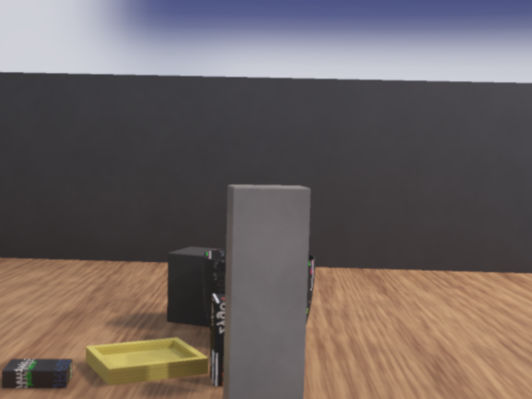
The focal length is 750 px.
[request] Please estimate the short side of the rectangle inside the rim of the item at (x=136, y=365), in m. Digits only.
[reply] 0.06
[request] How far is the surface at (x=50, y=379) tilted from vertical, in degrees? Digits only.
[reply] 0
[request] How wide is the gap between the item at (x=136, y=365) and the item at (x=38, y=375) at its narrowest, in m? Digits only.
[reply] 0.02
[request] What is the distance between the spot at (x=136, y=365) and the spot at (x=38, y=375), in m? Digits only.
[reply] 0.08
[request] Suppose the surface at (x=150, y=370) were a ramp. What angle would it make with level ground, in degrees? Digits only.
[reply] 90
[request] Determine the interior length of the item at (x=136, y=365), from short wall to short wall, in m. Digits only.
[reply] 0.08
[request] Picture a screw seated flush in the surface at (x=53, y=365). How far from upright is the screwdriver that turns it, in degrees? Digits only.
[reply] 0
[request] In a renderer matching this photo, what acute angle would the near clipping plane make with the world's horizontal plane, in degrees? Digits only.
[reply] 86
